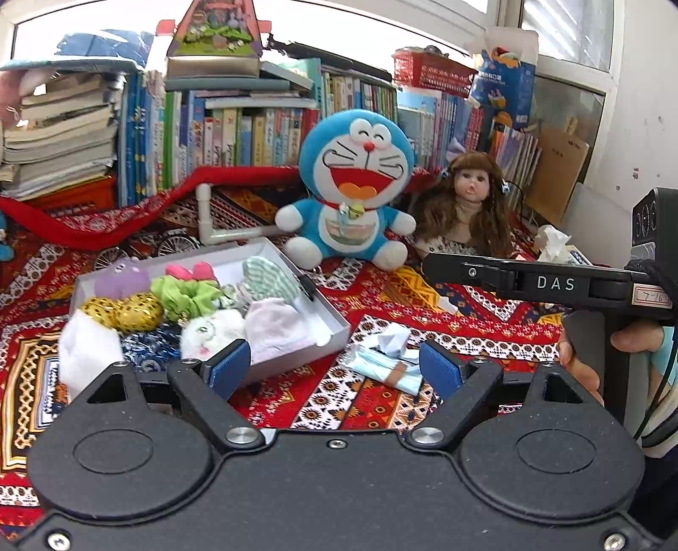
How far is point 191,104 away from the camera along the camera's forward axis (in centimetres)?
42.3

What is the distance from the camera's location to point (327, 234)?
485mm

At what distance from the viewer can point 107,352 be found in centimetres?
23.3

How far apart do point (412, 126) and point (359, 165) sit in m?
0.339

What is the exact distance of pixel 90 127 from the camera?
1.026ft

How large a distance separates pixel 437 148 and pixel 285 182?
0.415 meters

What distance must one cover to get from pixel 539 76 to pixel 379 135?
82.6 centimetres

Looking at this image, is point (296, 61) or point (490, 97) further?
point (490, 97)

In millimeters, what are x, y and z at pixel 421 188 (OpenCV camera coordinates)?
(182, -167, 648)

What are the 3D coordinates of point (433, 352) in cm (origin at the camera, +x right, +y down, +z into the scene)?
(4.1, 3.6, 12.6)

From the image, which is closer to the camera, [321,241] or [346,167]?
[346,167]

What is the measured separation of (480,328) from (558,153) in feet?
2.324

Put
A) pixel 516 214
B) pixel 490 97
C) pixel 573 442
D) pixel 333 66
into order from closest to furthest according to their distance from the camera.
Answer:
pixel 573 442, pixel 333 66, pixel 490 97, pixel 516 214

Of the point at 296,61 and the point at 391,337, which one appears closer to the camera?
the point at 391,337

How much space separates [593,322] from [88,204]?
605 mm

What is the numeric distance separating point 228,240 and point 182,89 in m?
0.275

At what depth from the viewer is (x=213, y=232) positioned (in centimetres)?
51.3

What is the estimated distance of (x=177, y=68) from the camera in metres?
0.392

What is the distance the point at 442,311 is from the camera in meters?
0.445

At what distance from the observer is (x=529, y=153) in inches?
31.47

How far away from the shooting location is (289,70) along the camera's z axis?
480mm

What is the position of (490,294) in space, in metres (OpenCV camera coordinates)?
(0.266, 0.048, 0.503)

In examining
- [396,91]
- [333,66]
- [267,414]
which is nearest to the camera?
[267,414]
